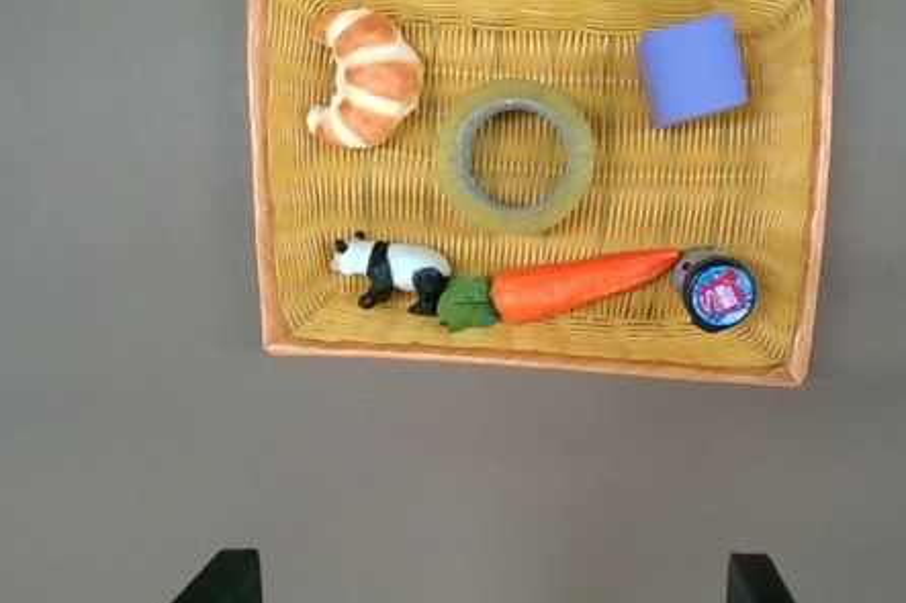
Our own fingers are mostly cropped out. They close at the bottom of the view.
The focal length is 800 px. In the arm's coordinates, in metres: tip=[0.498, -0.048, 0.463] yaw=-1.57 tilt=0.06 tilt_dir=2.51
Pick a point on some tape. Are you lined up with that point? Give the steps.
Tape: pixel (500, 97)
Spot straight below the gripper: (553, 303)
Offset right in the picture ≈ -0.035 m
Offset up in the picture ≈ 0.150 m
Picture right, in the arm's axes = (cos(yaw), sin(yaw)) = (cos(-1.57), sin(-1.57)) = (0.001, -1.000)
Picture up, in the arm's axes = (-sin(yaw), cos(yaw)) = (1.000, 0.001)
Move = offset right · picture right + offset up · picture up = -0.035 · (0.001, -1.000) + 0.150 · (1.000, 0.001) = (0.150, 0.035) m
Goal = tip + move = (0.498, -0.048) + (0.150, 0.035) = (0.648, -0.013) m
Distance to move = √(0.150² + 0.035²) = 0.154 m
Lined up (within 0.02 m)? 0.154 ≥ 0.02, so no
